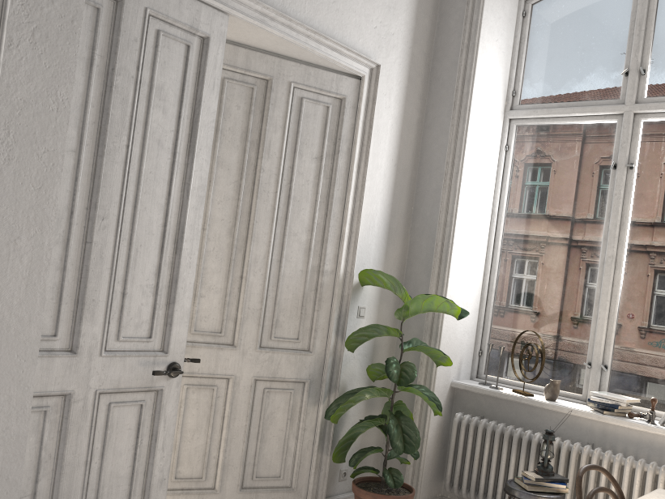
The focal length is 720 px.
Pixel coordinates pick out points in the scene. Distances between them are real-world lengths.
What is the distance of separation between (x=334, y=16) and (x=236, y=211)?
129 centimetres

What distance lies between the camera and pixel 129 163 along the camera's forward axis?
11.1 feet

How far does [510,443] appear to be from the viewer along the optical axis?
452 cm

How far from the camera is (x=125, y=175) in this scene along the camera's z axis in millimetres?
3350

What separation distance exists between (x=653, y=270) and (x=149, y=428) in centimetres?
313

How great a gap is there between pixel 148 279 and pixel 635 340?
2.97 meters

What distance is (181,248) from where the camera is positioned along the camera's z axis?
142 inches

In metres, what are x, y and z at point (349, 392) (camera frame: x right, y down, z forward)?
(0.11, 0.89, 4.43)

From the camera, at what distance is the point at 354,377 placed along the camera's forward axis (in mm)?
4699

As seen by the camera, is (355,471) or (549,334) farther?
(549,334)

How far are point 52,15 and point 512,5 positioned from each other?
131 inches

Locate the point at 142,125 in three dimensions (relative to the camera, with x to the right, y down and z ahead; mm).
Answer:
(-893, -583, 3424)

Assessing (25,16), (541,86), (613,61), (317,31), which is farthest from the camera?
(541,86)

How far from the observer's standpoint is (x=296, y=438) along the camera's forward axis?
14.5ft

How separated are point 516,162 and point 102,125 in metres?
2.99

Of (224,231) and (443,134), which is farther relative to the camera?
(443,134)

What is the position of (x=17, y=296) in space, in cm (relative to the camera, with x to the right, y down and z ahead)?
(-130, 19, 299)

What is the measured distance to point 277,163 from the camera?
4.31 metres

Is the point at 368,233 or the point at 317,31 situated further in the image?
the point at 368,233

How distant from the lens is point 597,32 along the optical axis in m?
4.84

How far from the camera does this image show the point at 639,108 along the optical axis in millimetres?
4549

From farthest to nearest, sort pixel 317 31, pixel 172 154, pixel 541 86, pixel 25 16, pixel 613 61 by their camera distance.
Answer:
pixel 541 86
pixel 613 61
pixel 317 31
pixel 172 154
pixel 25 16

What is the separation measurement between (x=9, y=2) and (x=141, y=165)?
0.87m
